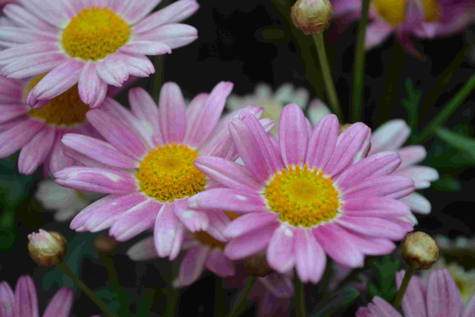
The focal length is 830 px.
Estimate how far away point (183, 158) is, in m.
0.180
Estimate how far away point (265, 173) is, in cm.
16.9
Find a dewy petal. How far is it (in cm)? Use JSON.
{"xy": [228, 200], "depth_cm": 15.3}
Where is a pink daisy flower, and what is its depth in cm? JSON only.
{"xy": [308, 195], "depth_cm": 16.7}
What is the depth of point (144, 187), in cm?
17.7
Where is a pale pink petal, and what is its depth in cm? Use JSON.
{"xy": [97, 180], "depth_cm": 16.5}
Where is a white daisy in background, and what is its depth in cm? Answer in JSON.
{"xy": [270, 100], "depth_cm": 25.7}
